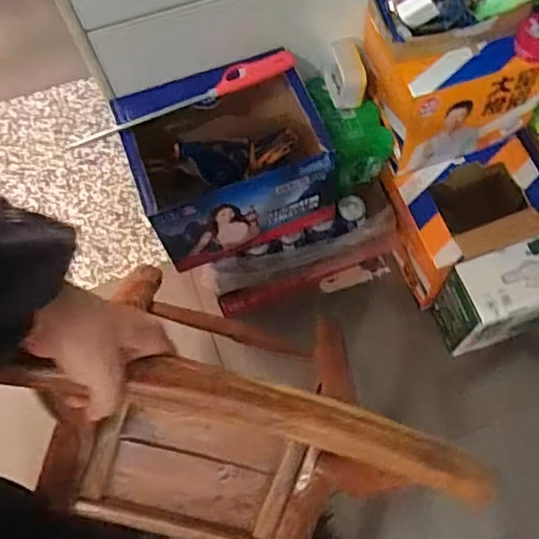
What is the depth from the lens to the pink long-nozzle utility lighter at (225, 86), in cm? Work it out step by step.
Opposite edges: (68, 145), (295, 60)
Physical size across the line of sight ≈ 39.9 cm
Size in the image = √((295 - 68)² + (145 - 60)²) = 242 px
Focal length ≈ 590 px
Depth = focal length · physical size / size in the image = 590 · 39.9 / 242 = 97.3 cm
